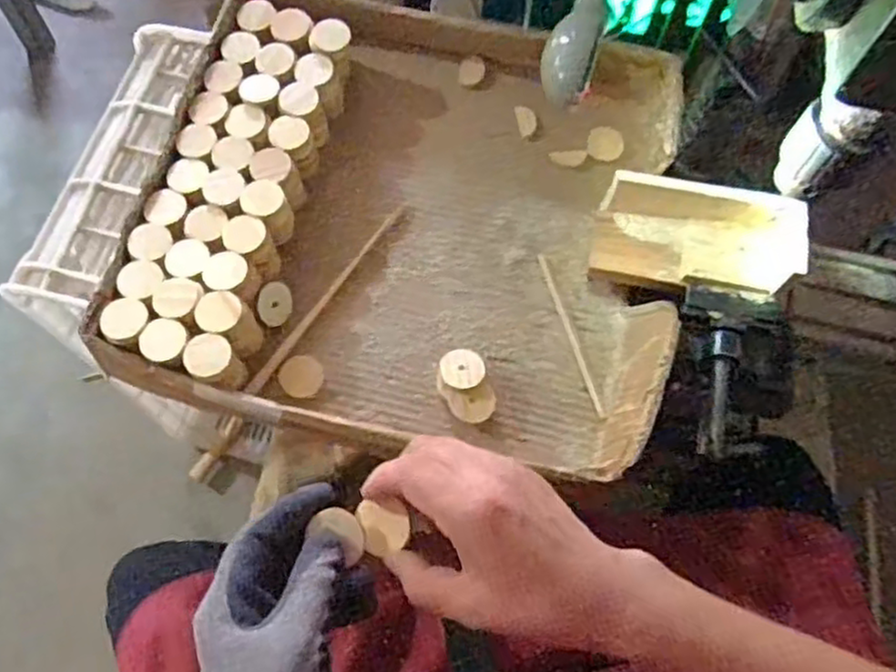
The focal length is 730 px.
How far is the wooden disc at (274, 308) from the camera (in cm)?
60.2
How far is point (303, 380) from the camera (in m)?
0.587
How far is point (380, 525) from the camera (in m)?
0.419
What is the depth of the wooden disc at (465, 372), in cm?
57.3
